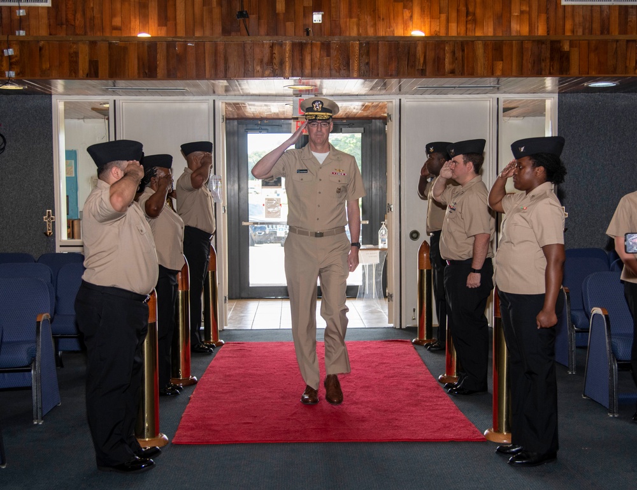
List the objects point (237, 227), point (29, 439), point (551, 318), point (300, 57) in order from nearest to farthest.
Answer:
1. point (551, 318)
2. point (29, 439)
3. point (300, 57)
4. point (237, 227)

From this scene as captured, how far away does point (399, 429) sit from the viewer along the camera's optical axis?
13.1 ft

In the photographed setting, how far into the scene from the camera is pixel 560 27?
696 cm

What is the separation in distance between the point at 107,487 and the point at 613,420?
9.78ft

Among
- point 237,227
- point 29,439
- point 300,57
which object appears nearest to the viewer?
point 29,439

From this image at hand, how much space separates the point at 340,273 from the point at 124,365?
1648 millimetres

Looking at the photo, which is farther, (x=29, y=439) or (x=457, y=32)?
(x=457, y=32)

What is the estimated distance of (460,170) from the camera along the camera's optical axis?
477 cm

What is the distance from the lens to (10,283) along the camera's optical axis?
180 inches

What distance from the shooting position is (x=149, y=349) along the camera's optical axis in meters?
3.70

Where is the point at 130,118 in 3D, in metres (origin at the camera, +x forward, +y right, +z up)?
(7.26, -2.02, 1.35)

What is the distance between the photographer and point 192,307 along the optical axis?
6.10 m

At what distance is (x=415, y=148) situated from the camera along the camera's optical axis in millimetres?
7281

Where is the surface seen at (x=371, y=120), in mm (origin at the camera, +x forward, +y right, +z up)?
(9578, 754, 1766)

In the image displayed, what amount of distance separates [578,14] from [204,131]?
4075 millimetres

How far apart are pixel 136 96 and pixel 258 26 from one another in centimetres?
151

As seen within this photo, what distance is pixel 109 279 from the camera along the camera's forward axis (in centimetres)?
321

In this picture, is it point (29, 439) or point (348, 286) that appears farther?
point (348, 286)

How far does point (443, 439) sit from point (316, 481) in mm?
911

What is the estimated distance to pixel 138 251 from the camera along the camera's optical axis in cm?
328

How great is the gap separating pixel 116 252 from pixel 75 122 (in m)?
5.49

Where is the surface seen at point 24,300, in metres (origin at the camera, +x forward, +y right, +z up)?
(4.55, -1.98, -0.38)

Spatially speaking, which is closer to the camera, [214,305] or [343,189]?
[343,189]
